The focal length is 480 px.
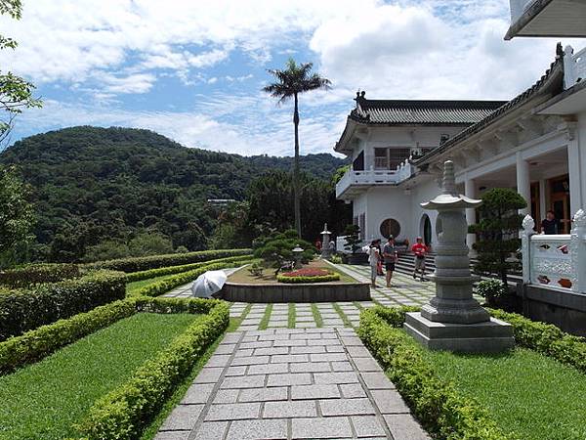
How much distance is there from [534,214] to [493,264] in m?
8.39

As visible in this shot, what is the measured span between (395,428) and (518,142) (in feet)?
35.4

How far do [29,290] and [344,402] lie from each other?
553cm

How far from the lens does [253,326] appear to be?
341 inches

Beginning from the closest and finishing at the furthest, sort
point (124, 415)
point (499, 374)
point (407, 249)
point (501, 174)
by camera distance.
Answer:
point (124, 415)
point (499, 374)
point (501, 174)
point (407, 249)

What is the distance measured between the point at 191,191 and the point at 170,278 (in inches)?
1922

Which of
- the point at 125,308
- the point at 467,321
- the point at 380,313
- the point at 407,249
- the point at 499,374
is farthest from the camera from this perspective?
the point at 407,249

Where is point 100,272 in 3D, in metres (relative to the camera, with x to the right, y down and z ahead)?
(-4.76, 1.29, 11.92)

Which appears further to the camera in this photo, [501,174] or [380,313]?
[501,174]

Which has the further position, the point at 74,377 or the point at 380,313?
the point at 380,313

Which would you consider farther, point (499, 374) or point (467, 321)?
point (467, 321)

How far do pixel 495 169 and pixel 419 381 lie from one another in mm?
11357

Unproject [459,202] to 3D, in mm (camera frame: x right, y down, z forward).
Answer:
(2301, -236, 6680)

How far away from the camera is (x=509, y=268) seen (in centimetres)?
866

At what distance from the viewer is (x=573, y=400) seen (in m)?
4.20

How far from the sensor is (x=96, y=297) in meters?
9.89

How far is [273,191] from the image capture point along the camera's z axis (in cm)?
3947

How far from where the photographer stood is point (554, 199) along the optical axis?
14.8m

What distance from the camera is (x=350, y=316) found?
9523 millimetres

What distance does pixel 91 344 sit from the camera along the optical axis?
22.7 feet

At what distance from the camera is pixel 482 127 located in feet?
41.4

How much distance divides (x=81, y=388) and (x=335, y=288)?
24.7ft

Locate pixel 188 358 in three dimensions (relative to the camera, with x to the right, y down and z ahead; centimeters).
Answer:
(-121, 160, 561)
